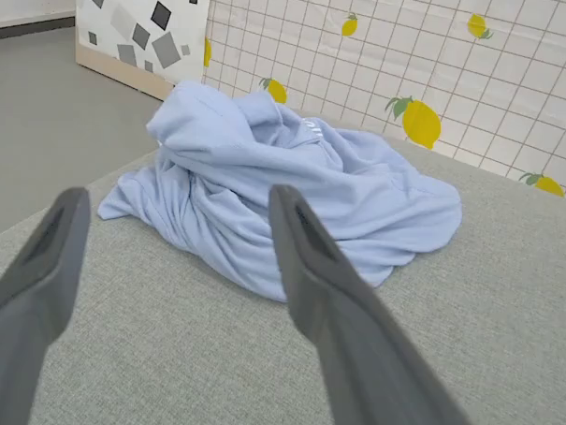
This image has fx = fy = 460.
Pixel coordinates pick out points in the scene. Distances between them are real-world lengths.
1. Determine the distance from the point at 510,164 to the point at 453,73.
About 20.8 cm.
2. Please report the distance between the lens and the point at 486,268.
About 37.3 cm.
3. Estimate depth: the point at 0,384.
About 6.0 cm.
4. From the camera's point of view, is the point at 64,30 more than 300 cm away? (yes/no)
No.
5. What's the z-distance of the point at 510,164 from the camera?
About 101.4 cm.
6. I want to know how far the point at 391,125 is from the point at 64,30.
About 153.9 cm.
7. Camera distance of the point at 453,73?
About 98.4 cm.
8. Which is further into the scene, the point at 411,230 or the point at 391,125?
The point at 391,125.
